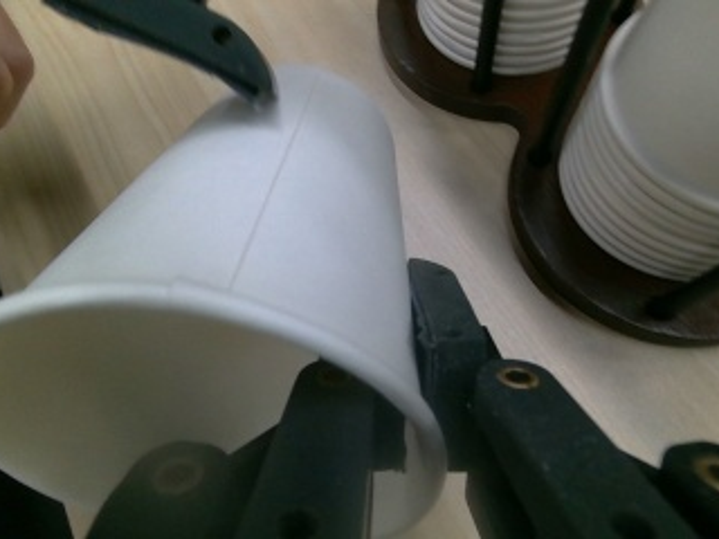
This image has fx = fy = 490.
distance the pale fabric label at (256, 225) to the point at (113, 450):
pale fabric label not visible
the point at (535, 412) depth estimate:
5.8 centimetres
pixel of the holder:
(576, 259)
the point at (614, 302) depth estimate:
15.4 centimetres
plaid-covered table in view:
no
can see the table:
yes
